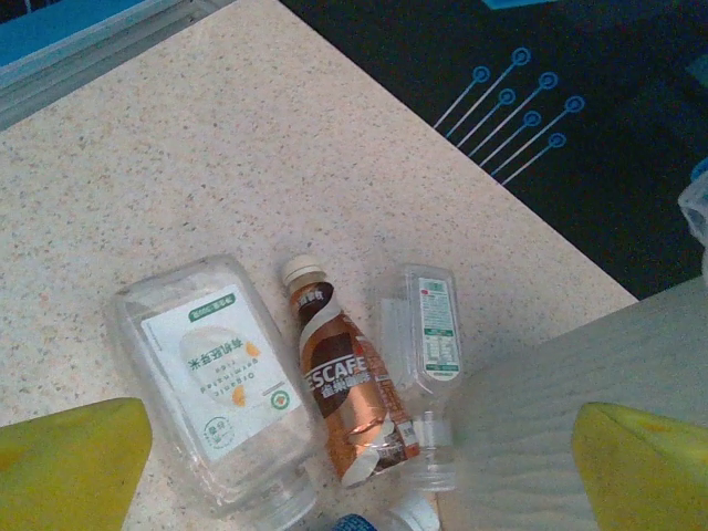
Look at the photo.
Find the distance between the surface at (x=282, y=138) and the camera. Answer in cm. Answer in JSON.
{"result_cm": 40.9}
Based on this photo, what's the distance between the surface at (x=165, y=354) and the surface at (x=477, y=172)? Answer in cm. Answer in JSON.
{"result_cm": 41.5}
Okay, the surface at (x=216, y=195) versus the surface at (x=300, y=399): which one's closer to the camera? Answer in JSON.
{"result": "surface at (x=300, y=399)"}
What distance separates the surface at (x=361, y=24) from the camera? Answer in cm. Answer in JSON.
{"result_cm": 47.3}
